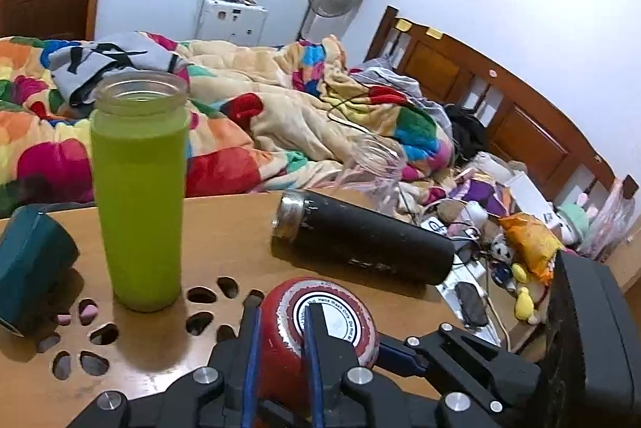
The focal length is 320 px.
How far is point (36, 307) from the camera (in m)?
0.19
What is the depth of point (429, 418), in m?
0.07
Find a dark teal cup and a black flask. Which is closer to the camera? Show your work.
Dark teal cup: at (25, 273), depth ≈ 17.5 cm
Black flask: at (365, 245), depth ≈ 32.4 cm
Depths: 17.5 < 32.4
Closer to the camera: dark teal cup
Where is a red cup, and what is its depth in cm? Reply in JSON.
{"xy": [282, 361], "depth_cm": 12.3}
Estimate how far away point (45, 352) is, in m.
0.19
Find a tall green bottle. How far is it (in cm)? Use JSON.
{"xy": [139, 201], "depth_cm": 17.2}
